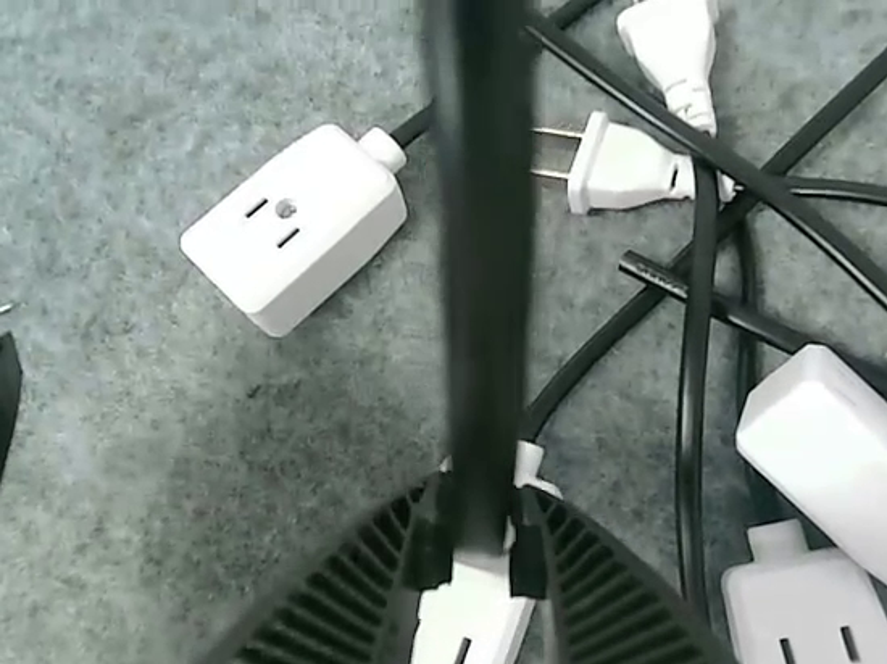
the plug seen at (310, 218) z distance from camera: 173 millimetres.
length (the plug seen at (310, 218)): 55 millimetres.
